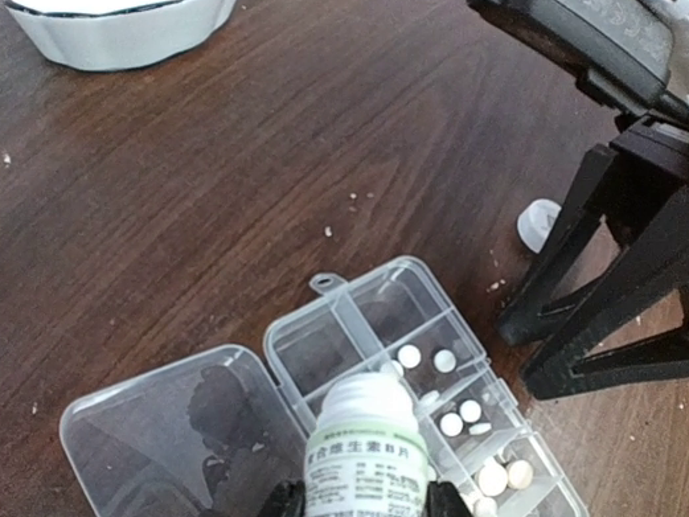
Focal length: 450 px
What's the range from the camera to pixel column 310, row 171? I'd estimate 19.1 cm.
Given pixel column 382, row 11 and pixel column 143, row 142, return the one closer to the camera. It looks like pixel column 143, row 142 is nearer.
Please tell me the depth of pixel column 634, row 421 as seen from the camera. 17.0 cm, roughly.
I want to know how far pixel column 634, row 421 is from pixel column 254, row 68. Around 25.7 cm.
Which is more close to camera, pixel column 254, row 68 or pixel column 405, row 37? It looks like pixel column 254, row 68 is nearer.
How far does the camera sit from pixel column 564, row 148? 24.4 cm, roughly.
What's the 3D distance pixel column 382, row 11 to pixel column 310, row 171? 15.4 cm or so.
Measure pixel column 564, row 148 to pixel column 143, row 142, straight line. About 23.2 cm apart.
